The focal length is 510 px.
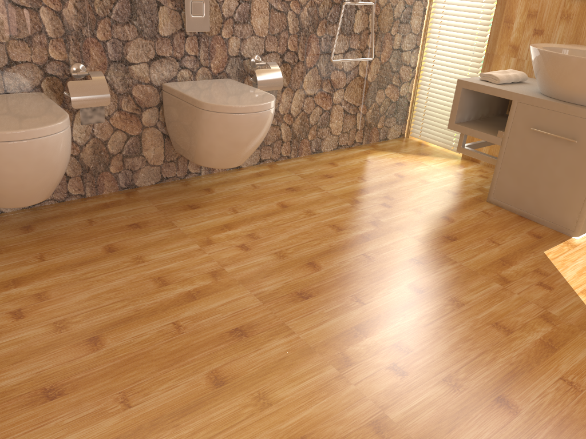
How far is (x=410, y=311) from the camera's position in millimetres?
1738

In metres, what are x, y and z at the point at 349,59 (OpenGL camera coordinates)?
(0.32, 0.90, -2.84)

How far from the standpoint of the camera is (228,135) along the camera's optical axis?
214cm

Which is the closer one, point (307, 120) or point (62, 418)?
point (62, 418)

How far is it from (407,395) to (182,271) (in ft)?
2.99

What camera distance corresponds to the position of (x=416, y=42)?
129 inches

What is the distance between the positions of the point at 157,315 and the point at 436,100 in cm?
248

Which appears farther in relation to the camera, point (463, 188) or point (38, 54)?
point (463, 188)

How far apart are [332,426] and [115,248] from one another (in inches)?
44.7

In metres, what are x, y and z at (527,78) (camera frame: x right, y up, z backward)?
(1.22, 0.74, -2.65)

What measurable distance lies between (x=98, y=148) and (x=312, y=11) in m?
1.32

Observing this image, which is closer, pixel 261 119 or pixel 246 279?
pixel 246 279

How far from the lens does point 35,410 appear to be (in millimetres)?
1259

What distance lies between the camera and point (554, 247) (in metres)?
2.24

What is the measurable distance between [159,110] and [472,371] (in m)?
1.76

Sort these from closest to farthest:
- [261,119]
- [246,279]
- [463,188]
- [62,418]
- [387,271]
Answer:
[62,418] < [246,279] < [387,271] < [261,119] < [463,188]

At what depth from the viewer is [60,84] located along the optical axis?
2087 mm

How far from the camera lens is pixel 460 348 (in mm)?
1581

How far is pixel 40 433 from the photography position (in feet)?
3.94

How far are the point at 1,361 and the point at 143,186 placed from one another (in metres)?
1.23

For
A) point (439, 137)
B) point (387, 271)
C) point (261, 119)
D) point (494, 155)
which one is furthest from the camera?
point (439, 137)

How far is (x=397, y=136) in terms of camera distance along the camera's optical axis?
353cm

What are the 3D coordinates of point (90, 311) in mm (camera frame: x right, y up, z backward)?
(-649, -294, -1624)
